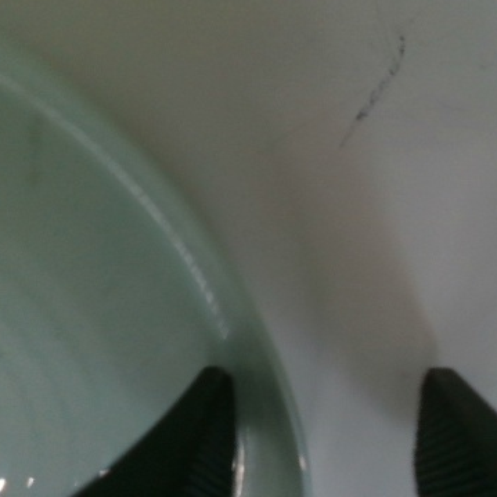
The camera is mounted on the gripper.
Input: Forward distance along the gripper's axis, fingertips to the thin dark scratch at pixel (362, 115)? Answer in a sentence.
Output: For the fingertips to be even with the thin dark scratch at pixel (362, 115), the arm must advance 0.6 centimeters.
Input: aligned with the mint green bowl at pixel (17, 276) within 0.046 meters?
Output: nope
